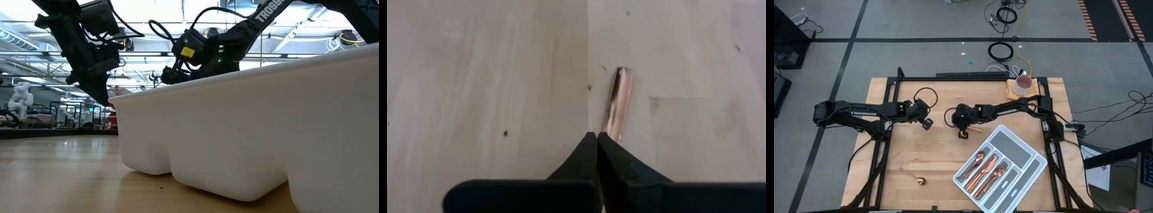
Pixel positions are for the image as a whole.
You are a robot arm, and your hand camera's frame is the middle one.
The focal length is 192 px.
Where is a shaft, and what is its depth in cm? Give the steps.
Position in the image: (612, 128)
Edge pixels: (608, 101), (628, 106)
Size in pixels = √((628 − 608)² + (106 − 101)²) = 21 px
True size ≈ 1.5 cm
Distance from the camera = focal length × true size / size in pixels = 192 × 1.5 / 21 = 13.7 cm
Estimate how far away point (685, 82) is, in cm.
15.0
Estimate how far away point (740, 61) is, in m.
0.160
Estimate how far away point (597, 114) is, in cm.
13.7
